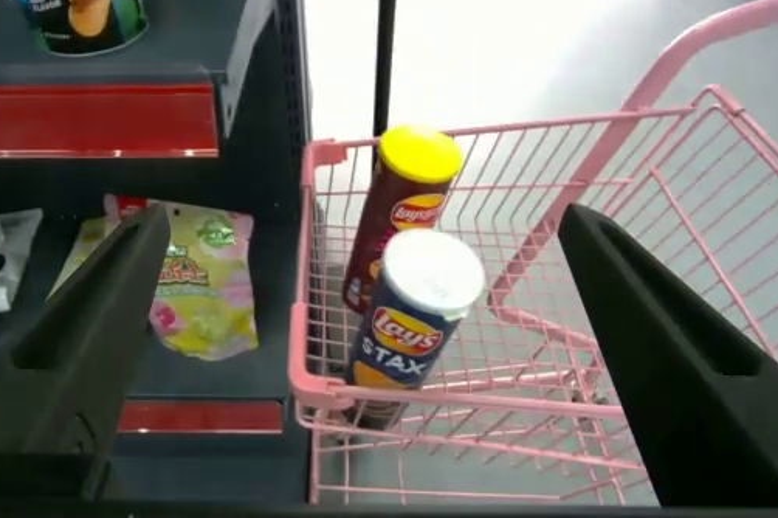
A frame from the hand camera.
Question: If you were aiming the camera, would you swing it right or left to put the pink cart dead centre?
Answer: right

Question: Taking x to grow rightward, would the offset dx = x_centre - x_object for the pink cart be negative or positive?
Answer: negative

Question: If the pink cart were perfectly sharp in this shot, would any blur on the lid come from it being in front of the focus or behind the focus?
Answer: in front of the focus

